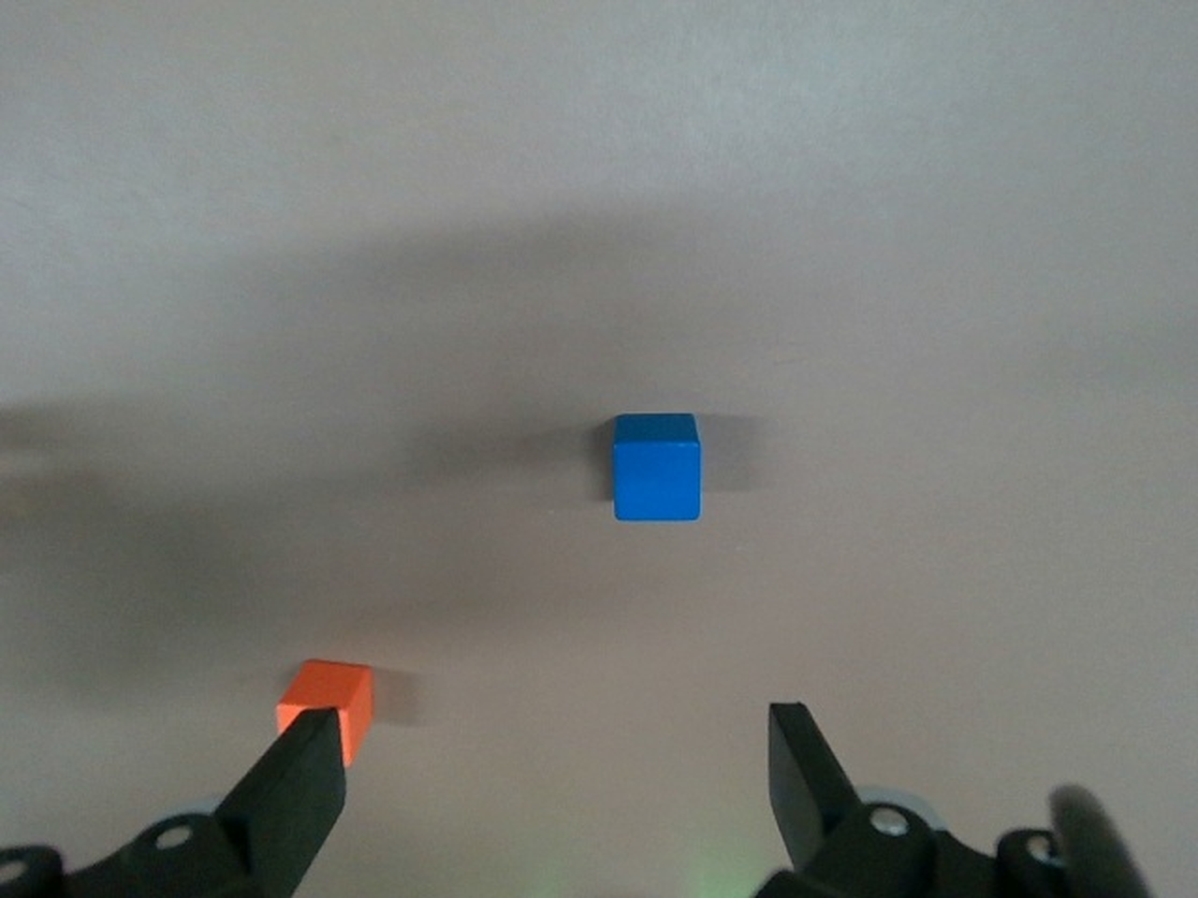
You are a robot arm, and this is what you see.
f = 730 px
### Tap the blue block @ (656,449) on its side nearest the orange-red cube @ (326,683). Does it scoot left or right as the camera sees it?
right

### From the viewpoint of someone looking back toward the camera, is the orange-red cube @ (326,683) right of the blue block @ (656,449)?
yes

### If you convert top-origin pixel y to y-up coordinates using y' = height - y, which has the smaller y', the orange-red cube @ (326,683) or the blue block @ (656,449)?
the orange-red cube

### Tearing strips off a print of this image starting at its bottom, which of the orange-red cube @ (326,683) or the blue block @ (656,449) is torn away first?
the orange-red cube

